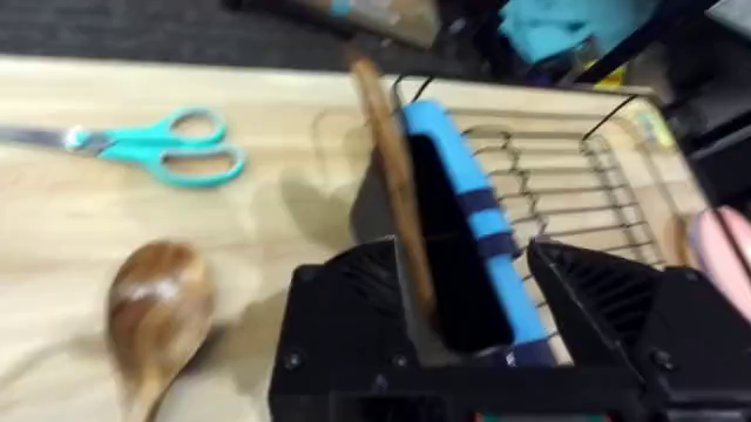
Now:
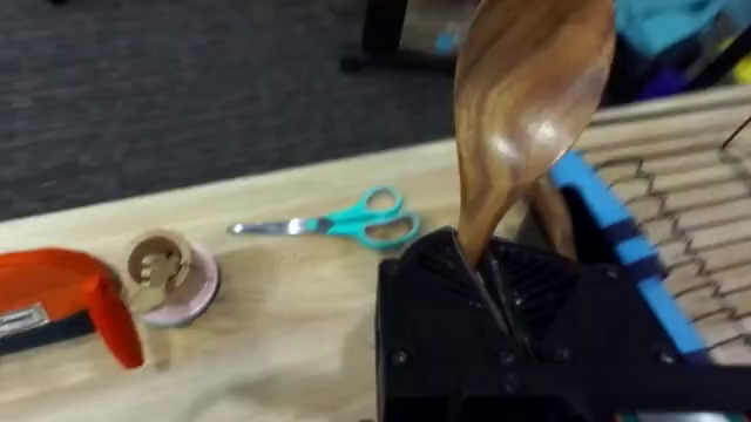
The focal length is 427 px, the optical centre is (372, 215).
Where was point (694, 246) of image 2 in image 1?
[547, 231]
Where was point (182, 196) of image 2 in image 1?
out of view
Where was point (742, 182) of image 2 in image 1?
[596, 174]
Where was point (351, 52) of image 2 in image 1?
out of view
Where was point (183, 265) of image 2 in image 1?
out of view
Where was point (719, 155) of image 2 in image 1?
[580, 146]
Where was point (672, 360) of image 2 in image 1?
on the gripper
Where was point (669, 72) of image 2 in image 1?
[545, 79]
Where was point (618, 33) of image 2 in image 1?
[505, 36]
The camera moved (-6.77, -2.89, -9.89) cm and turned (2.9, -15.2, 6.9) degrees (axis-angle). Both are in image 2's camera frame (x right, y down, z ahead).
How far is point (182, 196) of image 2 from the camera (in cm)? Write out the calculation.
Match in image 1: out of view, so can't triangulate
Depth ~ 47.9 cm
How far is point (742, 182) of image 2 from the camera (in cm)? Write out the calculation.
Match in image 1: (596, 174)
Lens distortion: small
With the camera's turn undone = (596, 174) rotated by (-2.9, 15.2, -6.9) degrees = (759, 150)
Disparity in y = 150 - 182 = -32 px
Pixels from centre = 150 - 215 = -65 px
Depth = (focal length * move down - pixels from centre * move ahead) / disparity = (427 * (-2.89) - (-65) * (-9.89)) / (-32) = (-1234.03 - 642.85) / (-32) = -1876.88 / (-32) = 58.7 cm
